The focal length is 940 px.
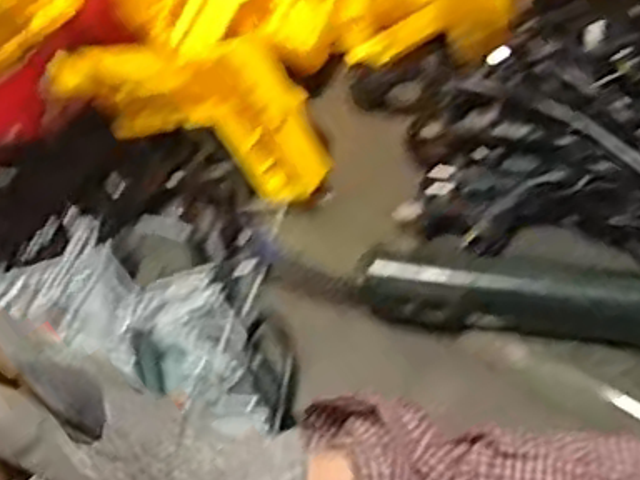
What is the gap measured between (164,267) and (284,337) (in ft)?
0.35

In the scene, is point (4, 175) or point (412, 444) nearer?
point (412, 444)

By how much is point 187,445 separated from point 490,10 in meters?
0.41

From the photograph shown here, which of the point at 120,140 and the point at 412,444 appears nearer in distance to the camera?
the point at 412,444

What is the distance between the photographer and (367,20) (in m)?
0.72

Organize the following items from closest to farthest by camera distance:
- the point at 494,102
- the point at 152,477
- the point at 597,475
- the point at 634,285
the point at 152,477, the point at 597,475, the point at 634,285, the point at 494,102

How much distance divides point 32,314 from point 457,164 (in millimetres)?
296

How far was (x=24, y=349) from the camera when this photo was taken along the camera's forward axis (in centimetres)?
36.7

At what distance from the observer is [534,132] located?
2.003 feet

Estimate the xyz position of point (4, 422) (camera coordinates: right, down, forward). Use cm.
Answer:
(-11.9, 6.9, 35.7)

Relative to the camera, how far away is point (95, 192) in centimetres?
65.8

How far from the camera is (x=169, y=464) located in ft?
1.22

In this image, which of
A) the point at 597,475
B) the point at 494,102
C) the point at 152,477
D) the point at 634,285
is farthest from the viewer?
the point at 494,102

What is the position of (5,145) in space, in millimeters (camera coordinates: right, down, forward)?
(-210, -63, 642)

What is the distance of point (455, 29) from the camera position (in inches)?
26.87

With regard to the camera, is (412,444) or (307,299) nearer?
(412,444)

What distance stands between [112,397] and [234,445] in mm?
57

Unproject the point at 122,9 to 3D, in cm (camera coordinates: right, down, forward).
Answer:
(-13.7, -16.0, 66.6)

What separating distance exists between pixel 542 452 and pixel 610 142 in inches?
9.67

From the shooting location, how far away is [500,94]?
603mm

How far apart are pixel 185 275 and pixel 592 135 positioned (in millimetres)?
274

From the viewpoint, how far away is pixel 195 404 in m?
0.55

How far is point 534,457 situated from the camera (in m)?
0.41
